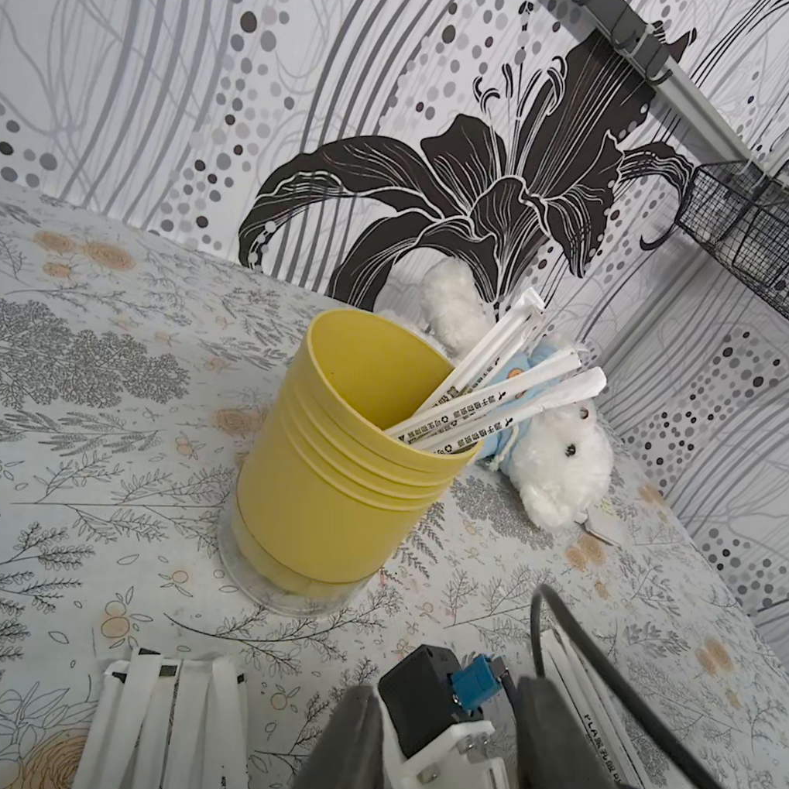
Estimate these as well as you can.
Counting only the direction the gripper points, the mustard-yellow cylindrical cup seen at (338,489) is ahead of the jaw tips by 6 in.
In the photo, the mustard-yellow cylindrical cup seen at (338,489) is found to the left of the gripper.
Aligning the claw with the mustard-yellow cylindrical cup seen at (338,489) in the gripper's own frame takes 2 in to the left and 3 in down.
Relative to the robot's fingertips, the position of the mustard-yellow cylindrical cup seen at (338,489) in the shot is higher.
